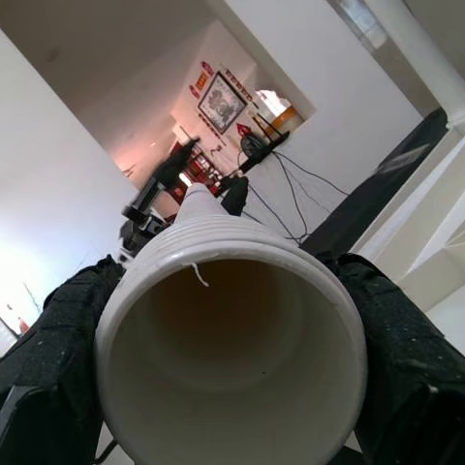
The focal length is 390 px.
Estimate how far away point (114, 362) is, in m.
0.072
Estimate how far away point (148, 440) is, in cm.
7.2
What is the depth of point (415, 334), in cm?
6.2
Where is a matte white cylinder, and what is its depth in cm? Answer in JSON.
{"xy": [239, 370], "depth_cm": 9.9}
